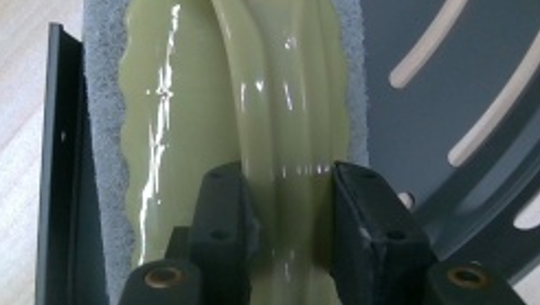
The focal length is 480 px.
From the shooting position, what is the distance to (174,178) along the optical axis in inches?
4.23

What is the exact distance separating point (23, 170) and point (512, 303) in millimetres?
162

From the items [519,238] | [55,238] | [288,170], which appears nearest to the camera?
[288,170]

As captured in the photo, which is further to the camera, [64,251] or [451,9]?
[451,9]

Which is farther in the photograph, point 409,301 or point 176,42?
point 176,42

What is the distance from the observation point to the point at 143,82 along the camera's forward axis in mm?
107

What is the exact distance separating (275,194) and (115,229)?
54 mm

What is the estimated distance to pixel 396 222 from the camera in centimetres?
8.2

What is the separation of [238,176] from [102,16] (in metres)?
0.054

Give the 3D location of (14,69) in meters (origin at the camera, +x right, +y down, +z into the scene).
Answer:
(-0.092, -0.030, 0.166)

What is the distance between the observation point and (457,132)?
197 millimetres

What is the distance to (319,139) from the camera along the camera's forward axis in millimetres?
104

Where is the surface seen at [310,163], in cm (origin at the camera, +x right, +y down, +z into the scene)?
(0.8, 0.2, 10.2)

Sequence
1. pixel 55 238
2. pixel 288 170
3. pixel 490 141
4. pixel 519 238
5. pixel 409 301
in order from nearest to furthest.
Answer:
pixel 409 301 → pixel 288 170 → pixel 55 238 → pixel 519 238 → pixel 490 141

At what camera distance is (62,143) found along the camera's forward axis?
0.149 metres

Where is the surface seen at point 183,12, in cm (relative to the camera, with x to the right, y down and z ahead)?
(-1.9, -3.1, 10.4)

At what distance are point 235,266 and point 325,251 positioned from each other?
0.037 meters

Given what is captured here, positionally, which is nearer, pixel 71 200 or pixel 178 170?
pixel 178 170

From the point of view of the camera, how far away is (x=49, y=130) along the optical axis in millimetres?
127

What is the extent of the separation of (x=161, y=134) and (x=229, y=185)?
0.97 inches

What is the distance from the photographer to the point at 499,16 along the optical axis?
0.195 m

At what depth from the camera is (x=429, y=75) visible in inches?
7.59

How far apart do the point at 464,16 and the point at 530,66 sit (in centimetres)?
3.5
